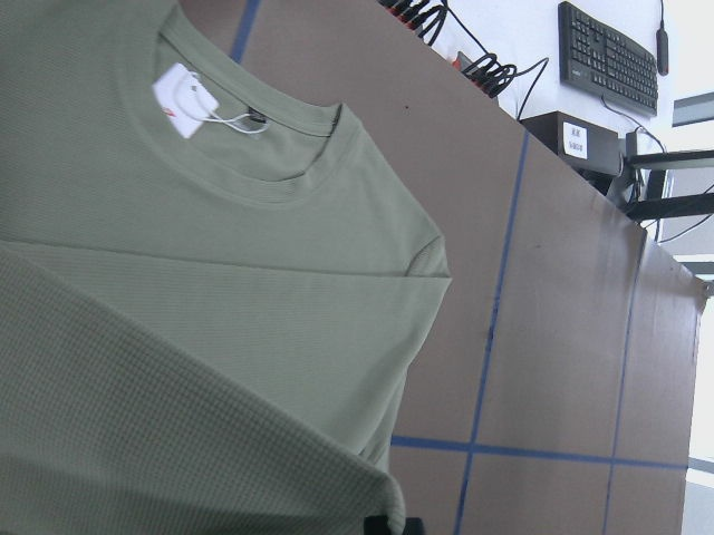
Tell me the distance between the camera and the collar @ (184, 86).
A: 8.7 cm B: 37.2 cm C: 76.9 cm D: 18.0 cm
B
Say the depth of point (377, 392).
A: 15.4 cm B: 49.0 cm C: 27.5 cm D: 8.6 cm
B
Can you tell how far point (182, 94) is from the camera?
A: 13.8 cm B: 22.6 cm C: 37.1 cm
C
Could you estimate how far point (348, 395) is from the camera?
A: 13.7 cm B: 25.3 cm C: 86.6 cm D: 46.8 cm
D
